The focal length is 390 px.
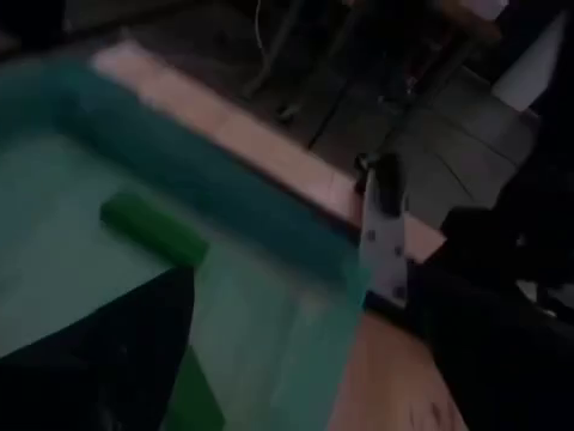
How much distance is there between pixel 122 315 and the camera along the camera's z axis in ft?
0.241

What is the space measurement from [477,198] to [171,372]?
3.198 meters

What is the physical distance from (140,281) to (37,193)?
91mm

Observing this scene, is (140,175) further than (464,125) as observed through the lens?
No

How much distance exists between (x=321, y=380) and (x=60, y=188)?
20.8 centimetres

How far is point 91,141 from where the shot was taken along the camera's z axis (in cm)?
28.5

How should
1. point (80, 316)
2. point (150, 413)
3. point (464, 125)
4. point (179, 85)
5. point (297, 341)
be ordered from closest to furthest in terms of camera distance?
point (150, 413)
point (80, 316)
point (297, 341)
point (179, 85)
point (464, 125)

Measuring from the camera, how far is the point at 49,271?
0.713 feet

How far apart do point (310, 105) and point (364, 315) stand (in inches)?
101.92

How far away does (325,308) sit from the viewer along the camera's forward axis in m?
0.281

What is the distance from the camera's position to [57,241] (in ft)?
0.761

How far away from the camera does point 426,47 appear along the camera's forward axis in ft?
9.400

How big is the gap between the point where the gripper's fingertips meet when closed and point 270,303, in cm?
17.0

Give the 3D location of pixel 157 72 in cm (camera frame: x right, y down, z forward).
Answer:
(-14.6, -16.0, 42.9)

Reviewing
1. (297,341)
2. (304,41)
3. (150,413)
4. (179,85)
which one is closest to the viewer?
(150,413)

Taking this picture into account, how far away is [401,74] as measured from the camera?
9.899 ft

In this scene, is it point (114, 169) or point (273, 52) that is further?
point (273, 52)

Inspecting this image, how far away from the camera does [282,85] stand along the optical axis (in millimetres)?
2808

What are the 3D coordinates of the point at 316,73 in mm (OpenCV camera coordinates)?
(189, -921, 2530)

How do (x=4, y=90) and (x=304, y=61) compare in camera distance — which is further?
(x=304, y=61)

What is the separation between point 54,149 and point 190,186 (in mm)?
102

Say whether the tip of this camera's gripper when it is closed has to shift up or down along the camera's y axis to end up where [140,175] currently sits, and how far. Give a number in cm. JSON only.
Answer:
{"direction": "up", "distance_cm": 5.1}

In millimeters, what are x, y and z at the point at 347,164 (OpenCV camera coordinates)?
(363, -306, 2357)

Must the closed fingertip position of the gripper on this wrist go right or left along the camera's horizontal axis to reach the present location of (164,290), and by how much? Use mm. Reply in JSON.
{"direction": "left", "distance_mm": 34}

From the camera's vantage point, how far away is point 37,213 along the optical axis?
23.7 centimetres

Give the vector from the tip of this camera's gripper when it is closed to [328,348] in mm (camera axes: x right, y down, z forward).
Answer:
(17, 55, 109)

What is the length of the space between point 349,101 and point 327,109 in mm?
393
